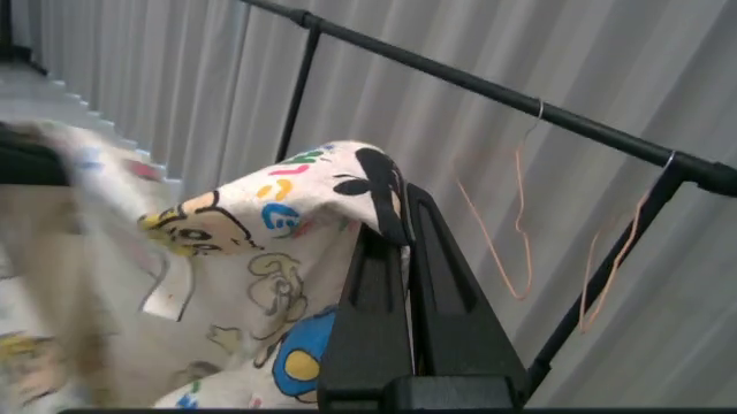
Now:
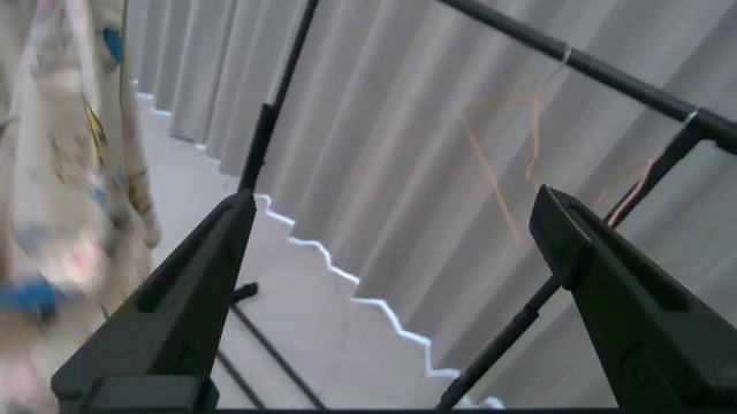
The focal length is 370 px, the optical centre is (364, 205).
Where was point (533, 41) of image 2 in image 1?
[506, 100]
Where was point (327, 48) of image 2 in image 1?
[321, 110]
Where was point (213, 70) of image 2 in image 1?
[215, 138]
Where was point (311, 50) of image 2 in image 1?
[306, 113]
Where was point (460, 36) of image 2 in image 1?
[444, 90]
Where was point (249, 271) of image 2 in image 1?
hidden
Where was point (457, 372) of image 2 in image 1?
out of view
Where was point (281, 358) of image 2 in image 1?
out of view
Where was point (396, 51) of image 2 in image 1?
[386, 108]
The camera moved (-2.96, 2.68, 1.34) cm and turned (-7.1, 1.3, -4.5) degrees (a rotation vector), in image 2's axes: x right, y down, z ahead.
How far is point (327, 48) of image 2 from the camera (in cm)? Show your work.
Same point in image 1: (321, 110)
Lens distortion: small
Without the rotation = (321, 110) rotated by (7.1, -1.3, 4.5) degrees = (320, 55)
Parallax in x = 320 - 327 = -7 px, too small to triangulate
Estimated depth ~ 147.2 cm
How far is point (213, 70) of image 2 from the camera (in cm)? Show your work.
Same point in image 1: (215, 138)
Lens distortion: small
Without the rotation = (215, 138) rotated by (7.1, -1.3, 4.5) degrees = (208, 76)
Parallax in y = 76 - 70 = 6 px, too small to triangulate
Estimated depth ~ 184.0 cm
